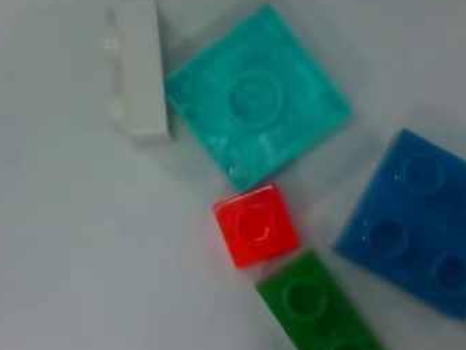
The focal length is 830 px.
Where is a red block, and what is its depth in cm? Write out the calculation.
Pixel: (252, 219)
Opposite edges: (244, 194), (268, 257)
Size in the image = √((268 − 244)² + (257 − 194)²) = 67 px
Real size ≈ 1.5 cm
Depth = focal length × real size / size in the image = 830 × 1.5 / 67 = 18.6 cm
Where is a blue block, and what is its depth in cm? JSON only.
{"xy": [433, 220], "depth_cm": 18.5}
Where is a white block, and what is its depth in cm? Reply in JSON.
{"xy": [133, 47], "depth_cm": 19.1}
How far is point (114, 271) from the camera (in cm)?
19.8
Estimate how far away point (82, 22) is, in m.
0.205
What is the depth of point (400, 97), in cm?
19.7
